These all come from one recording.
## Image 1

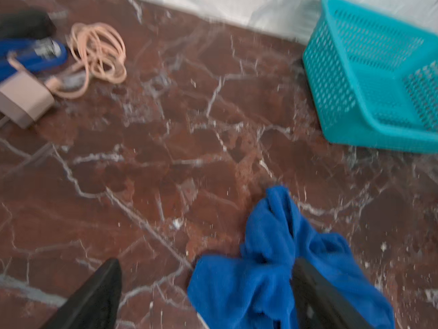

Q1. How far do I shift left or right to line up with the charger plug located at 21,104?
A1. 7.7 inches to the left

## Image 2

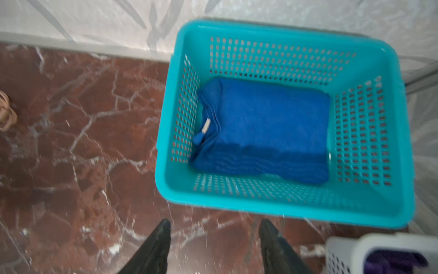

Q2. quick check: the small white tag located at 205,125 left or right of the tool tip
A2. left

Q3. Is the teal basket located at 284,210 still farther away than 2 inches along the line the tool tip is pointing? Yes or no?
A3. yes

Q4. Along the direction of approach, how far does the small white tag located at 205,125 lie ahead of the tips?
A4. 7.9 inches

